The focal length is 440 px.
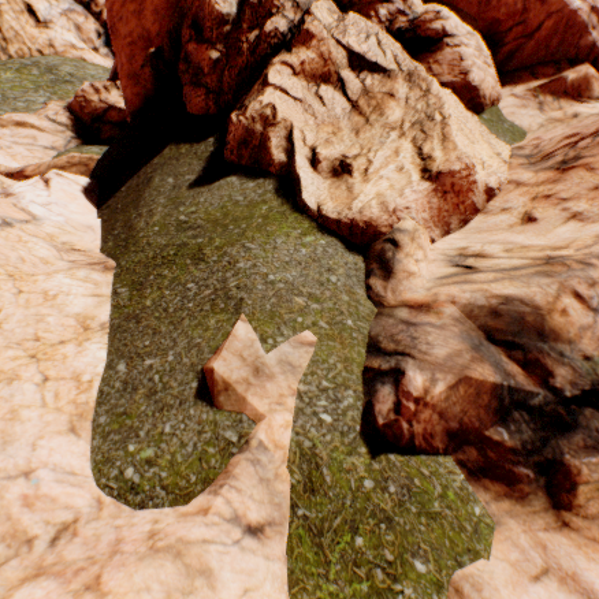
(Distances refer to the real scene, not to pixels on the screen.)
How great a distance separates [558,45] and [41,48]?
67952 millimetres

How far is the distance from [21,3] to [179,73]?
212 feet

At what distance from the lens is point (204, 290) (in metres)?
4.40

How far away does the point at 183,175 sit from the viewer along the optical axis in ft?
20.5

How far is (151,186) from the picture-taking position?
631 centimetres

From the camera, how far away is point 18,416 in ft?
11.4

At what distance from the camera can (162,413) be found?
358 cm

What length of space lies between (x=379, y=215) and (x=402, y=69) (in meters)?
3.93

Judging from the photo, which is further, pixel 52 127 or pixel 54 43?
pixel 54 43

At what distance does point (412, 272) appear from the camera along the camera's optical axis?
4.56 m

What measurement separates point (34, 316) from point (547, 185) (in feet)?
20.1

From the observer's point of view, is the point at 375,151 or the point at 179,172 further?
the point at 179,172

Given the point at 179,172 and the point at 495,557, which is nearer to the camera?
the point at 495,557

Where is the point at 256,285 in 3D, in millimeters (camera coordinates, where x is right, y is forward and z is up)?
(-422, 4272, 159)

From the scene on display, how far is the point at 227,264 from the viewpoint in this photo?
4.53m

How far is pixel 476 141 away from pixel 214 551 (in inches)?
240

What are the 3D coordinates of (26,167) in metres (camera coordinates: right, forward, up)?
(-15.24, 23.91, 7.46)

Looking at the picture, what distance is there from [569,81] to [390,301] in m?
6.85

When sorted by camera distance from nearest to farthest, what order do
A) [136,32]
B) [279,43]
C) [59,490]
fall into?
[59,490] → [279,43] → [136,32]

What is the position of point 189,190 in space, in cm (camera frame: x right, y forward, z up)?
(-152, 595, 152)

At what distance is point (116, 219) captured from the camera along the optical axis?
6.26 metres

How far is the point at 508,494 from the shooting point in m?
3.47

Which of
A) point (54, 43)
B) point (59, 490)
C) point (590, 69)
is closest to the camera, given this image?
point (59, 490)
